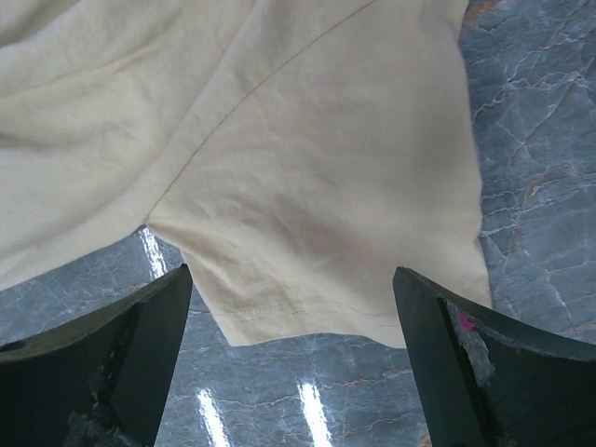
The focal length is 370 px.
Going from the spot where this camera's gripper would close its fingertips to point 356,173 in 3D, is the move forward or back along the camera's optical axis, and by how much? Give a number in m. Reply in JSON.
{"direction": "forward", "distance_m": 0.048}

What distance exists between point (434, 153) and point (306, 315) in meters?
0.121

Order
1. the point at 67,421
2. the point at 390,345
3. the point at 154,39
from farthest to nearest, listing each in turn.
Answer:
the point at 390,345 → the point at 154,39 → the point at 67,421

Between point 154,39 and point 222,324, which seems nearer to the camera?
point 154,39

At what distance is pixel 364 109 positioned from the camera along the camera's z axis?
0.613ft

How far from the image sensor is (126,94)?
21.2 cm

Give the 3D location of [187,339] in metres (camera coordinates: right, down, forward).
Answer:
(-0.076, 0.081, 0.255)

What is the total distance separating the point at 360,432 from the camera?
24.6cm

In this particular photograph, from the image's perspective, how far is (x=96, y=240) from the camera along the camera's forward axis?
0.246 m

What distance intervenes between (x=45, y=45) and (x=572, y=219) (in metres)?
0.307

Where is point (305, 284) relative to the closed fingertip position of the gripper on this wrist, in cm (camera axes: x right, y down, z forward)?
(0.8, 1.6, 7.3)

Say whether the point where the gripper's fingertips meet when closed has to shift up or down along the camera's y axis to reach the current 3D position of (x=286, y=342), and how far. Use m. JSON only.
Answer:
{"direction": "down", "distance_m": 0.056}

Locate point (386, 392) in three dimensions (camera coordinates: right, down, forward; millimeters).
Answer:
(58, 108, 232)

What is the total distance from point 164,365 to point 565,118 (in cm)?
20.1

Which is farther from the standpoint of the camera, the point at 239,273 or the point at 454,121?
the point at 239,273

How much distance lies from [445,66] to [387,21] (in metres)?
0.035

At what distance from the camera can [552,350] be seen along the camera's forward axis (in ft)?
0.214

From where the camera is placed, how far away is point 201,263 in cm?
23.3

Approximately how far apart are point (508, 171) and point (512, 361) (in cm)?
13.9

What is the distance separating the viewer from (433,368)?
4.27 inches

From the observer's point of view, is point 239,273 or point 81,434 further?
point 239,273

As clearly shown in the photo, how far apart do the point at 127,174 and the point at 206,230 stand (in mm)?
60

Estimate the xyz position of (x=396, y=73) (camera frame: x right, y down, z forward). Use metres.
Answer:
(0.049, -0.075, 0.179)

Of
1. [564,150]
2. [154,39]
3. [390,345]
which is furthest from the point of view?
[390,345]

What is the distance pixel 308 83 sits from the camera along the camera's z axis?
18.9cm

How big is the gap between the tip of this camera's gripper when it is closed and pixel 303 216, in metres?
0.066

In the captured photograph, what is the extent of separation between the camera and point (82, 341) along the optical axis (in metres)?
0.077
